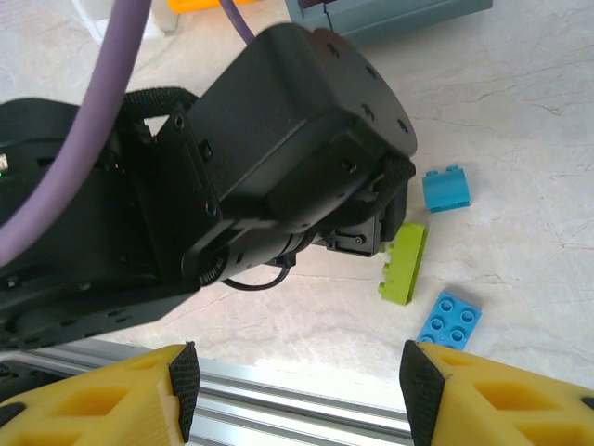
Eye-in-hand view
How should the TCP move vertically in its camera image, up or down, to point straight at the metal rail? It has to go down to point at the metal rail.
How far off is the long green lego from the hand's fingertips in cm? The long green lego is 20.8 centimetres away.
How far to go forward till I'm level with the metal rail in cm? Still 15.7 centimetres.
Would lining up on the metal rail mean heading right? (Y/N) Y
